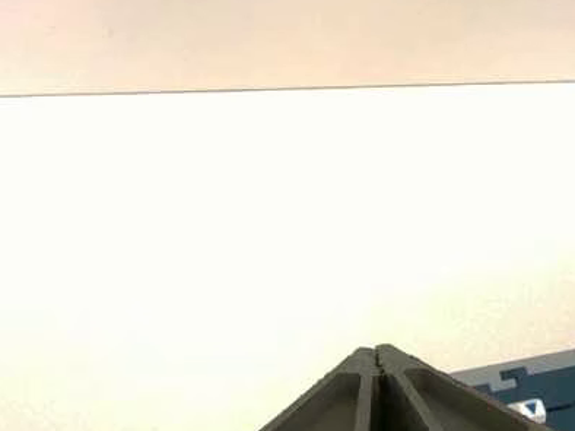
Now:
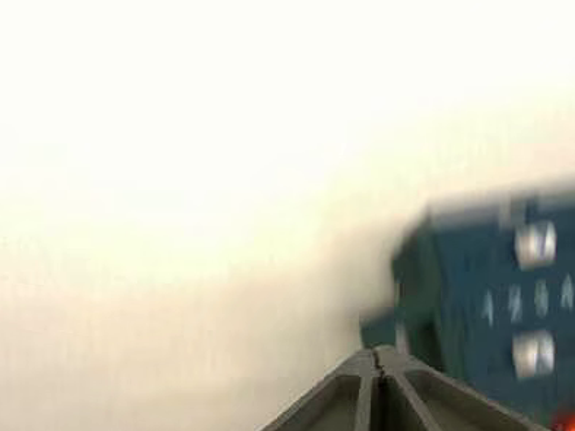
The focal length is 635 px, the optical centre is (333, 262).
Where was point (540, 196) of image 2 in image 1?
[529, 358]
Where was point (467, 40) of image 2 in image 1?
[455, 224]
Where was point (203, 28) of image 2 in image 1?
[219, 216]
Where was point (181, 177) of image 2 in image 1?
[193, 349]
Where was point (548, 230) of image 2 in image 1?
[538, 395]
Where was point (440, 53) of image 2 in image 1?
[430, 236]
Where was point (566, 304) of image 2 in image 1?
out of view
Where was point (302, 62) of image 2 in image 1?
[307, 244]
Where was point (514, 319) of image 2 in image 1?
out of view
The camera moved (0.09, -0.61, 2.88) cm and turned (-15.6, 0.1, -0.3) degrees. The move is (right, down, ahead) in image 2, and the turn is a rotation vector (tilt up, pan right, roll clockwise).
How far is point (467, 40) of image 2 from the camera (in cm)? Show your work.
Match in image 1: (455, 224)
Lens distortion: small
Corrected for the turn = (455, 224) rotated by (15.6, -0.1, 0.3) degrees = (461, 44)
Parallax in x = 461 - 467 = -6 px, too small to triangulate
Estimated depth ≈ 46.4 cm
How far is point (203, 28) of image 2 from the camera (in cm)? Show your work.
Match in image 1: (219, 216)
Lens distortion: small
Corrected for the turn = (219, 216) rotated by (15.6, -0.1, 0.3) degrees = (212, 33)
Parallax in x = 212 - 203 = 9 px, too small to triangulate
Estimated depth ≈ 44.9 cm
